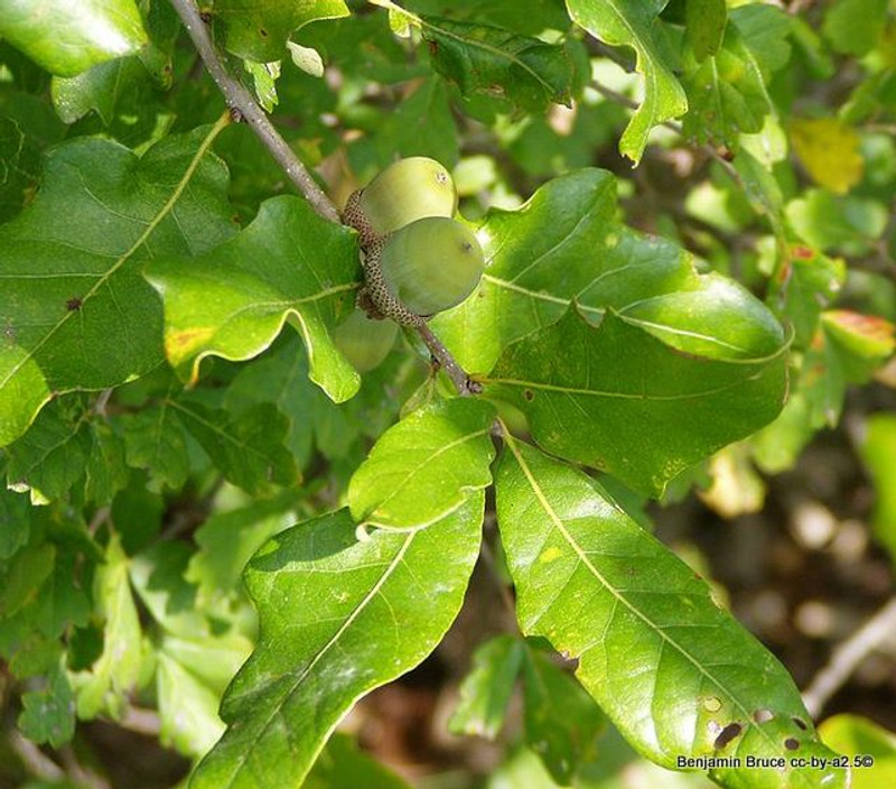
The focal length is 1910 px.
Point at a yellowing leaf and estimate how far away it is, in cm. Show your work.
Pixel: (828, 152)
Endpoints: (801, 120), (855, 184)
Size in the image = √((855 − 801)² + (184 − 120)²) = 84 px
Real size ≈ 1.8 cm
Depth = focal length × real size ÷ size in the image = 1910 × 1.8 ÷ 84 = 40.9 cm
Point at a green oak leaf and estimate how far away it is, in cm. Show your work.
Pixel: (590, 277)
Endpoints: (486, 267), (768, 314)
Size in the image = √((768 − 486)² + (314 − 267)²) = 286 px
Real size ≈ 4.0 cm
Depth = focal length × real size ÷ size in the image = 1910 × 4.0 ÷ 286 = 26.7 cm
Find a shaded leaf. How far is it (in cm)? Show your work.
Pixel: (638, 396)
Endpoints: (486, 391), (782, 398)
Size in the image = √((782 − 486)² + (398 − 391)²) = 296 px
Real size ≈ 3.8 cm
Depth = focal length × real size ÷ size in the image = 1910 × 3.8 ÷ 296 = 24.5 cm
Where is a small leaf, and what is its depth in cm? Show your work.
Pixel: (264, 294)
Endpoints: (166, 316), (358, 271)
Size in the image = √((358 − 166)² + (316 − 271)²) = 197 px
Real size ≈ 2.4 cm
Depth = focal length × real size ÷ size in the image = 1910 × 2.4 ÷ 197 = 23.3 cm
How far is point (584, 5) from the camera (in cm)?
24.8
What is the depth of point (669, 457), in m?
0.242
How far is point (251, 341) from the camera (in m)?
0.224
